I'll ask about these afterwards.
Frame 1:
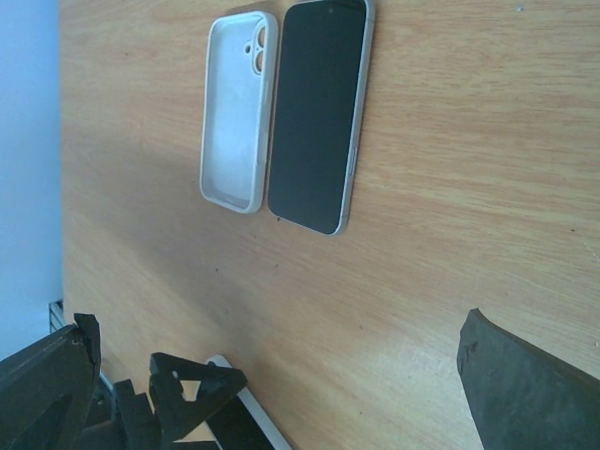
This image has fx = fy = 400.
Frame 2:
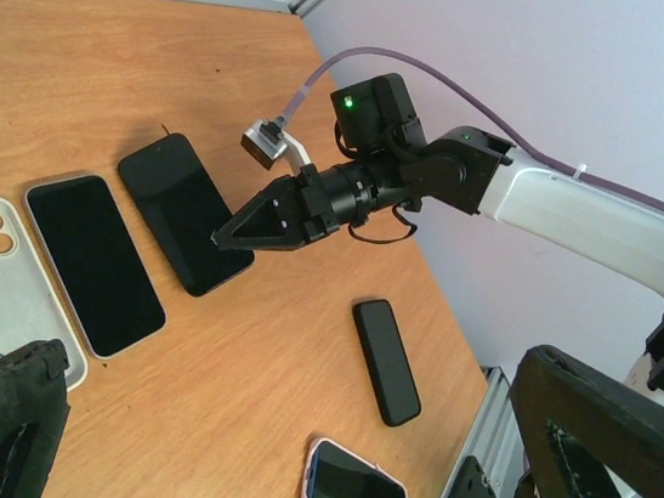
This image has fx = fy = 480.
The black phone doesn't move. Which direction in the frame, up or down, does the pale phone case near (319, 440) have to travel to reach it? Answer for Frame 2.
up
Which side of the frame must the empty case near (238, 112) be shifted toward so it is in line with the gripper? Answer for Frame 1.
right
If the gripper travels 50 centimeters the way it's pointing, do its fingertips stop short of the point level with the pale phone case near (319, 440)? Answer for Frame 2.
no
